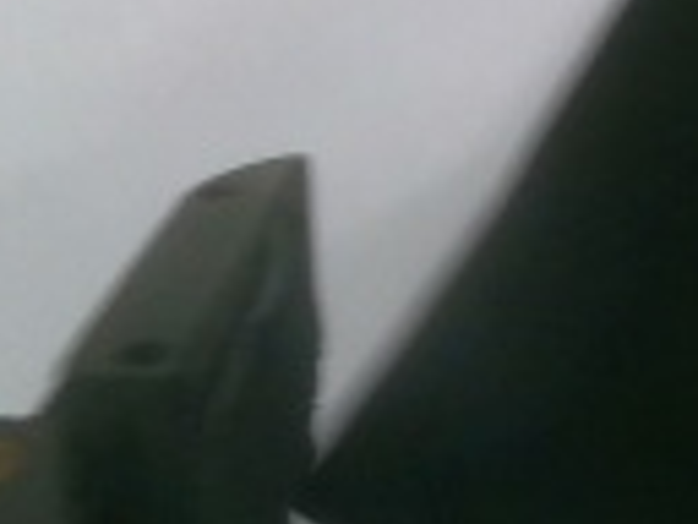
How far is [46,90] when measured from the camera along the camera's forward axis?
163mm

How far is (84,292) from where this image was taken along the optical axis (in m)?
0.153

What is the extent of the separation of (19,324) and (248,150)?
3.6 centimetres

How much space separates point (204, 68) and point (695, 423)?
8.1cm

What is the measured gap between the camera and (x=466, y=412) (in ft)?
0.464

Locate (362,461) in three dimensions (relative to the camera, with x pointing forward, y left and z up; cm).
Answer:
(13.8, -0.2, -2.2)

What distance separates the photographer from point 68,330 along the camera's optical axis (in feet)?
0.496

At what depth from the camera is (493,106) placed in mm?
158

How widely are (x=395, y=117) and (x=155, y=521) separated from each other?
0.311 feet

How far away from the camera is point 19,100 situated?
163mm

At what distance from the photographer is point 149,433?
0.071 m

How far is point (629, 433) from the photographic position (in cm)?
12.5

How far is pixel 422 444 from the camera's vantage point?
5.38 inches

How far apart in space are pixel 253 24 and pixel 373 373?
2.07 inches

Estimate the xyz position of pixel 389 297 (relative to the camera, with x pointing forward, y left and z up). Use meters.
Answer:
(0.150, -0.006, -0.004)

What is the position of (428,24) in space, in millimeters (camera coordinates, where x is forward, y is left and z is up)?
(163, -11, 33)
